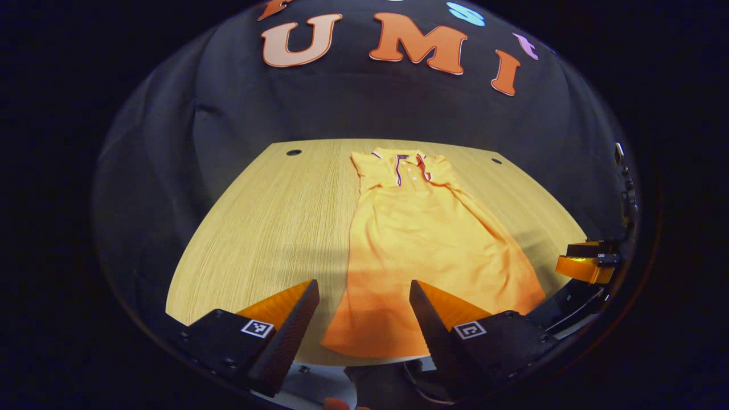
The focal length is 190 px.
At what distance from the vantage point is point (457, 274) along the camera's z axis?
23.6cm

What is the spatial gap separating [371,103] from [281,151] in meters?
0.397

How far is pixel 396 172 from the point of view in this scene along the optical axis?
0.459 meters

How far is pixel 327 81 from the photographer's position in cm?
49.8

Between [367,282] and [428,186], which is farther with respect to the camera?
[428,186]

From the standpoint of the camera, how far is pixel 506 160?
26.36 inches

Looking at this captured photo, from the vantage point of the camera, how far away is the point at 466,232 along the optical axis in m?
0.301

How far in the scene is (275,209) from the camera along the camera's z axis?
0.343m

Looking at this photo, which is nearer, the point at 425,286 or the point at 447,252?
the point at 425,286

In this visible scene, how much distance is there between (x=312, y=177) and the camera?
1.469ft

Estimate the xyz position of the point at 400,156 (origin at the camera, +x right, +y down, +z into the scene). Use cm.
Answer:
(11.2, -18.7, 54.2)

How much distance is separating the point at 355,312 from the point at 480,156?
31.79 inches

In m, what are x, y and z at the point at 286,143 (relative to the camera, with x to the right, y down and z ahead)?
(-0.326, -0.312, 0.668)

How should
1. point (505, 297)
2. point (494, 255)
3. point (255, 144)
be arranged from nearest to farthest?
point (505, 297) → point (494, 255) → point (255, 144)

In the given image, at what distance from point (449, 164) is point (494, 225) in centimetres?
27.9

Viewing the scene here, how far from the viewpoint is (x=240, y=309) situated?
0.567 ft

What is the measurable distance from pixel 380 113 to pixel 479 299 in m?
0.719

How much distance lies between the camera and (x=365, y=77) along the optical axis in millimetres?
496

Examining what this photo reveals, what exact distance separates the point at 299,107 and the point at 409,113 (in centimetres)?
43.5

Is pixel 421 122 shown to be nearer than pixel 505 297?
No

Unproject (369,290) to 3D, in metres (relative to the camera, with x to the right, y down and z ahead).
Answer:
(0.007, 0.123, 0.221)

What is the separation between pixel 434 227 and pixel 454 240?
0.152 ft

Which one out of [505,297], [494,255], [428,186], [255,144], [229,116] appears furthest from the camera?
[255,144]
